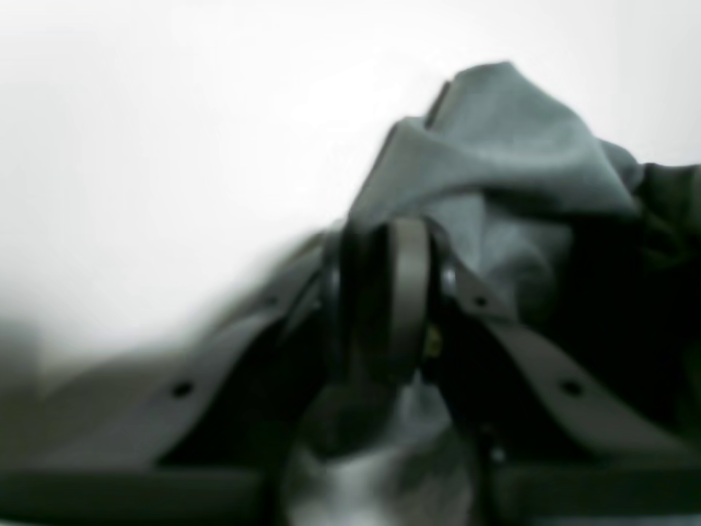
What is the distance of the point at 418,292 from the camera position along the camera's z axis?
3.65 inches

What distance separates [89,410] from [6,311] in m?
0.031

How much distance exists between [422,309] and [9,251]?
0.286 feet

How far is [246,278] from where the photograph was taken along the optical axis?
0.365 ft

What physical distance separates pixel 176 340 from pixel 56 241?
0.035m

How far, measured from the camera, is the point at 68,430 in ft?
0.330

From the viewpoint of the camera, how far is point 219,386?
6.5cm

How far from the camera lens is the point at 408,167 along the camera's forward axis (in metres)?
0.116

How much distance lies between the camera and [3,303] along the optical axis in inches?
3.41

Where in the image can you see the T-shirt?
(504,147)

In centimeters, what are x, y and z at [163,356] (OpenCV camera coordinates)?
(-4.8, 2.4, 10.6)

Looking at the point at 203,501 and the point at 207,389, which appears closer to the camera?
the point at 203,501

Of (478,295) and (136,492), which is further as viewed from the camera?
(478,295)

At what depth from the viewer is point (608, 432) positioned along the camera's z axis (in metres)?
0.053

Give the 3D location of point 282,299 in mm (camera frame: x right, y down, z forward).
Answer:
(-15, 8, 89)

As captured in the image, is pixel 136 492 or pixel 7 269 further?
pixel 7 269

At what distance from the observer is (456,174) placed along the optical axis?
4.67 inches
